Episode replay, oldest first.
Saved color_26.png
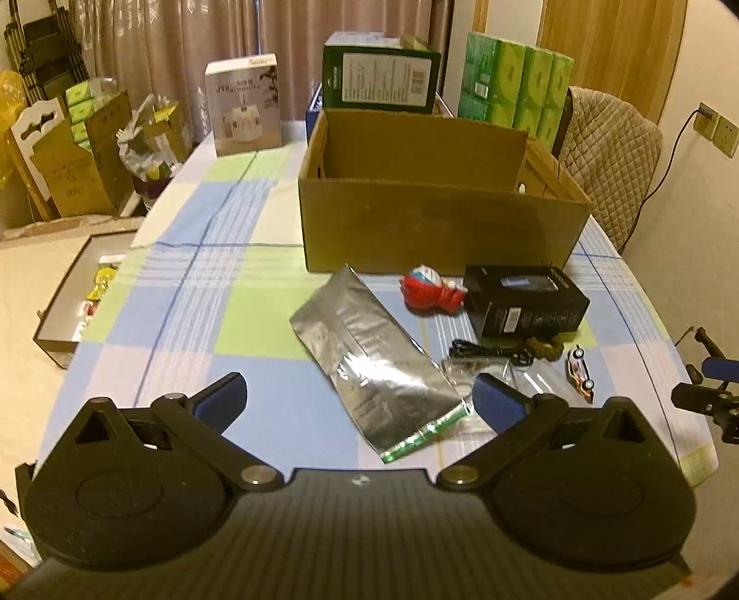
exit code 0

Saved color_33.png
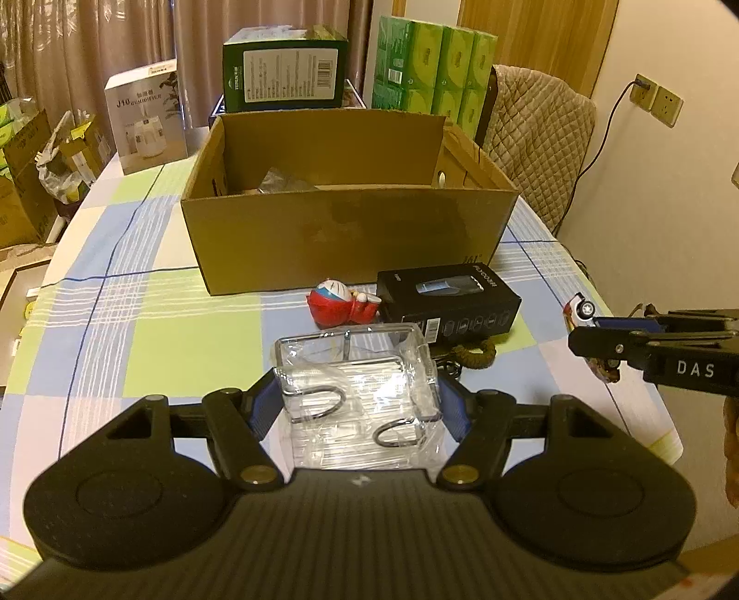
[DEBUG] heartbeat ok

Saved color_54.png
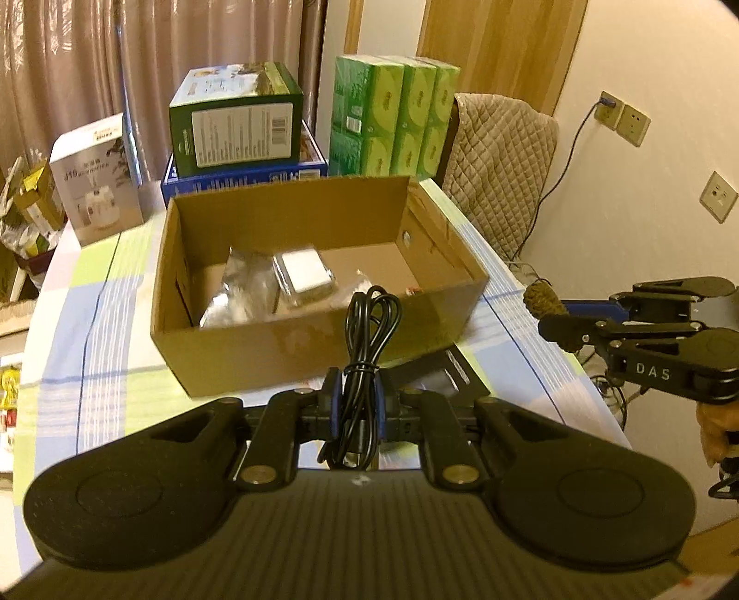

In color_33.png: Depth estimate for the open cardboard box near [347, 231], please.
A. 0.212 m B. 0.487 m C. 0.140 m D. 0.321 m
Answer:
D
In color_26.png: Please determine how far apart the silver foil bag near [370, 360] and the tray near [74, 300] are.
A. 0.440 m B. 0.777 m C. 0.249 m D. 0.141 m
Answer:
B
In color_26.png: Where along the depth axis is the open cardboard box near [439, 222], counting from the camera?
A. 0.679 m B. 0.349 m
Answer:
B
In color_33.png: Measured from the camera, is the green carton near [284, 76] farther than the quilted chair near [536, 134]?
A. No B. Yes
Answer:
A
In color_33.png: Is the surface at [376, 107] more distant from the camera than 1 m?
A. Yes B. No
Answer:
B
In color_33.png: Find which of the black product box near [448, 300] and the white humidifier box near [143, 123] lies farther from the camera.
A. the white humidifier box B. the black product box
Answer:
A
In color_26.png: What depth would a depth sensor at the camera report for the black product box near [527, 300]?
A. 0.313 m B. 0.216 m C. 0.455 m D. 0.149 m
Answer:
A
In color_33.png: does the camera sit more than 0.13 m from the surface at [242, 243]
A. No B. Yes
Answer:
B
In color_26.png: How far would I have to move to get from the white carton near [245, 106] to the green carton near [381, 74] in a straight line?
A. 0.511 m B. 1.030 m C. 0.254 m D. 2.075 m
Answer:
C
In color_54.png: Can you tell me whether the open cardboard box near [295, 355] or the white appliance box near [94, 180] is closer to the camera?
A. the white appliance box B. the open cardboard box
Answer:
B
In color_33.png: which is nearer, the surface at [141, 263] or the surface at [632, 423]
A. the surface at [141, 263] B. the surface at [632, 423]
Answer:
B
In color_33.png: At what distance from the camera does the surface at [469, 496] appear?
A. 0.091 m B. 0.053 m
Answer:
B
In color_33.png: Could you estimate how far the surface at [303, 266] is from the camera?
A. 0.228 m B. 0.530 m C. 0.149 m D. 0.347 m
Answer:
D
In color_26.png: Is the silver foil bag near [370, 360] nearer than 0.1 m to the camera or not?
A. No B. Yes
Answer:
A
